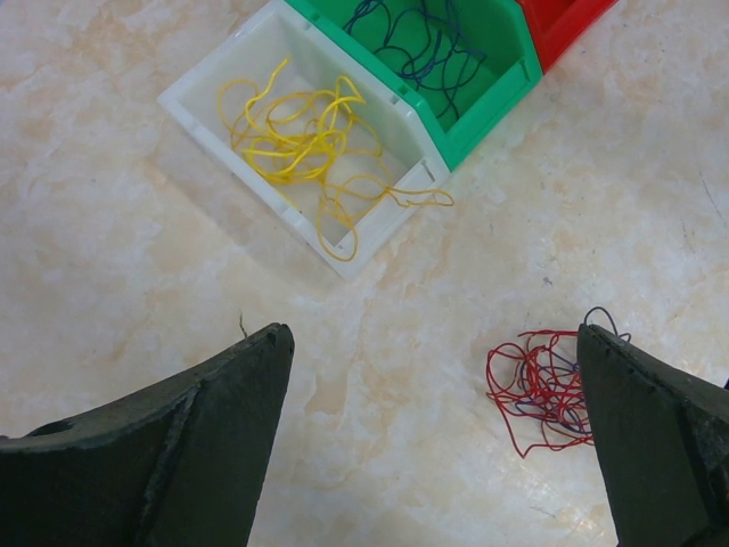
Fingertips to the green plastic bin at pixel (x=493, y=29): how far? (in mm)
Answer:
339 millimeters
The gripper must shift which way to line up with the white plastic bin at pixel (x=278, y=34), left or right?
Answer:
Left
Along the approach direction, how far must the gripper still advance to reach the white plastic bin at pixel (x=278, y=34)? (in mm)
Answer:
304 millimeters
